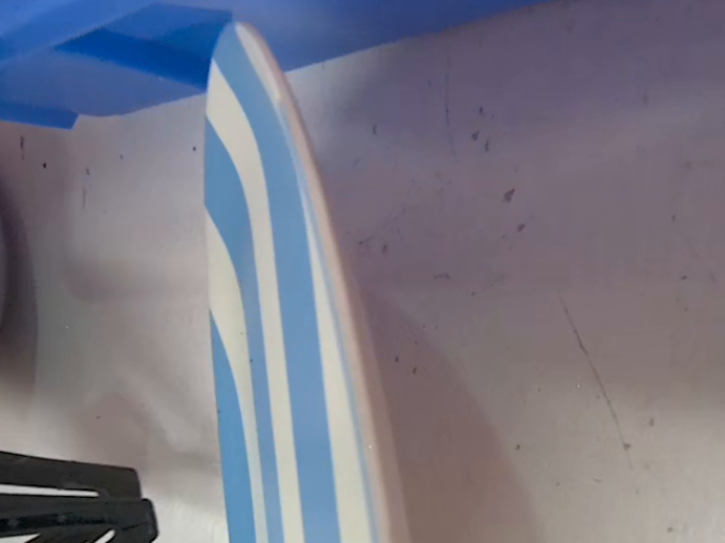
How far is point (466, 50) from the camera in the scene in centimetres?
21.7

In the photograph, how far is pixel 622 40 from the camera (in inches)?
7.37

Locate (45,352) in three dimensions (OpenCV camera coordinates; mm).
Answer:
(-157, 41, 369)

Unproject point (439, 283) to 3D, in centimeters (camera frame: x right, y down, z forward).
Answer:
(2.5, 0.5, 22.2)

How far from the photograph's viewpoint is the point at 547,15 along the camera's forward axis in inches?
7.91

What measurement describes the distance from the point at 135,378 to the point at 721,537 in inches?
9.75

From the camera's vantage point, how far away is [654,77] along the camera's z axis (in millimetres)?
182

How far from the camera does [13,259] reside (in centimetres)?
38.6

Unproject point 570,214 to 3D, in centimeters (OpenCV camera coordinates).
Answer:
(5.8, -1.4, 19.5)

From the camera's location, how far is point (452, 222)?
0.219 meters

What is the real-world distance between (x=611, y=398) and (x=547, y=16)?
0.100 metres

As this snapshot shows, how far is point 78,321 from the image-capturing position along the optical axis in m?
0.349

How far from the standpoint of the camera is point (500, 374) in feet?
0.681

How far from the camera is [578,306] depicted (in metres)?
0.193
